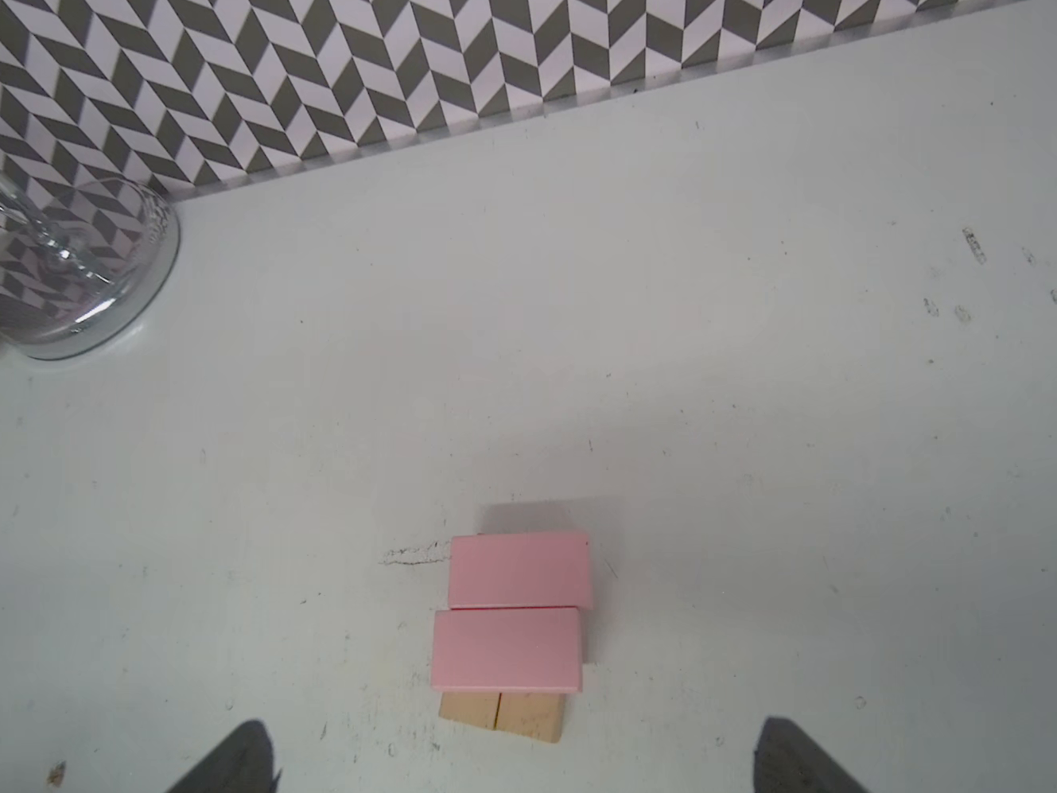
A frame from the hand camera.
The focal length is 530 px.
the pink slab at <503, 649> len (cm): 5.8
